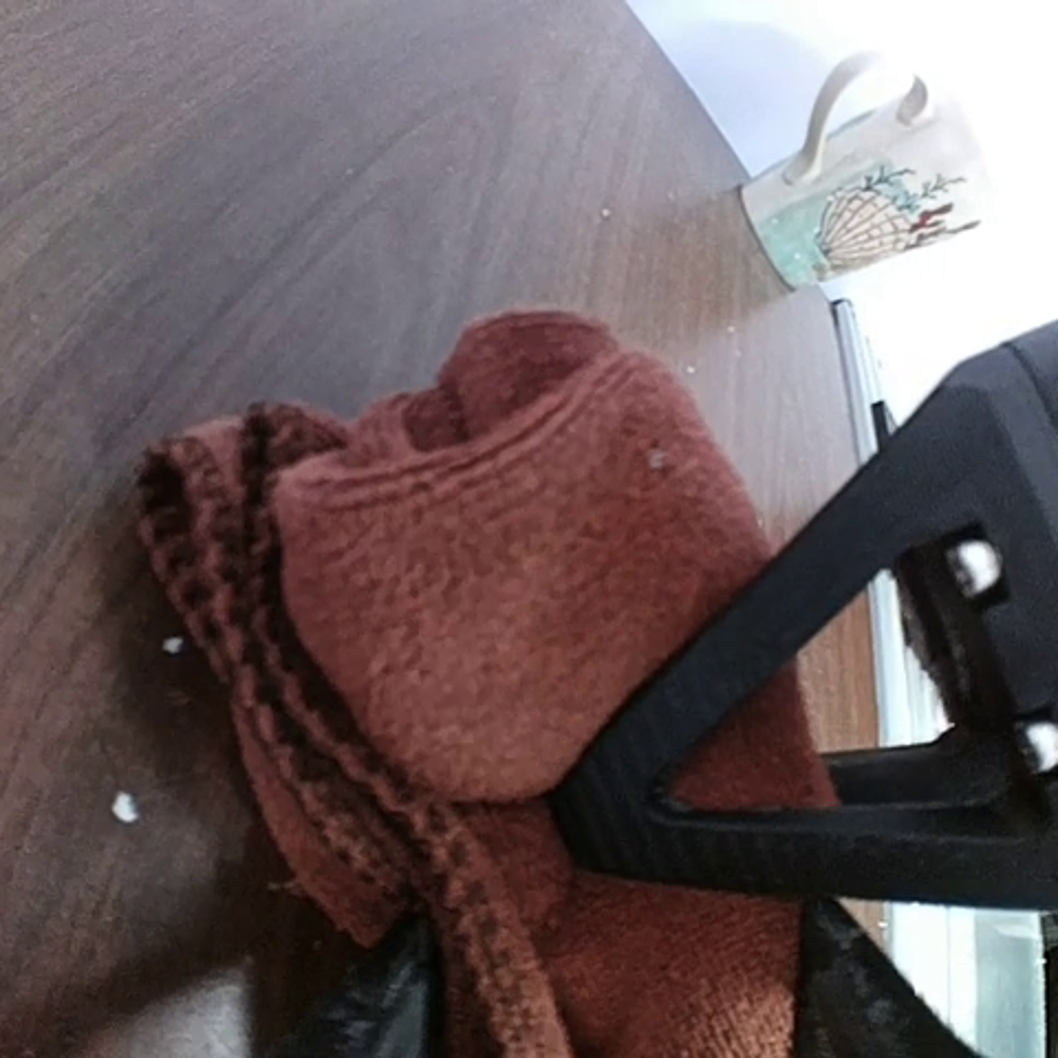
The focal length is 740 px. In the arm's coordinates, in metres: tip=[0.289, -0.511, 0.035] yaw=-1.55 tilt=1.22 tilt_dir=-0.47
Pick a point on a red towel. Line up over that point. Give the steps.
Red towel: at (428, 589)
Going straight down, the gripper lands at: (623, 936)
Gap right in the picture ≈ -0.043 m
Gap up in the picture ≈ 0.034 m
Picture right, in the arm's axes = (cos(yaw), sin(yaw)) = (cos(-1.55), sin(-1.55)) = (0.021, -1.000)
Picture up, in the arm's axes = (-sin(yaw), cos(yaw)) = (1.000, 0.021)
Move = gap right * picture right + gap up * picture up = -0.043 * (0.021, -1.000) + 0.034 * (1.000, 0.021) = (0.033, 0.044) m
New position = tip + move = (0.289, -0.511) + (0.033, 0.044) = (0.322, -0.467) m
Length of the move = sqrt(0.033^2 + 0.044^2) = 0.055 m
Already lined up (within 0.02 m)? 0.055 >= 0.02, so no
